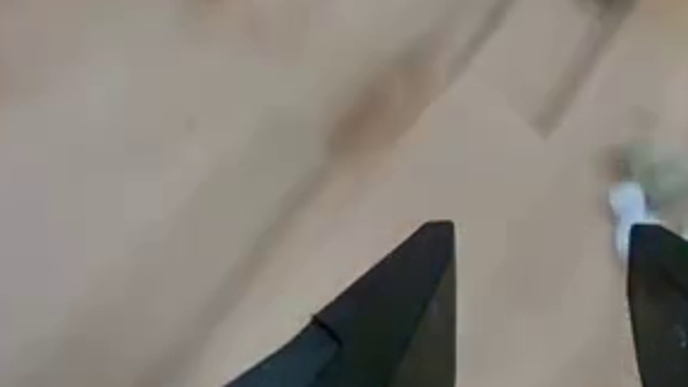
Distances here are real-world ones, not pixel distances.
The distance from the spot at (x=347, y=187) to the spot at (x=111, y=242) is 7.2 cm.
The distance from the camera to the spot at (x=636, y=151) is 30.2 cm.
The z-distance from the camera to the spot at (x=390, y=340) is 7.3 cm.
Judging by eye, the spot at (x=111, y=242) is 23.1 cm from the camera.
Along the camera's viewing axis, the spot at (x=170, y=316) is 23.0 cm out.
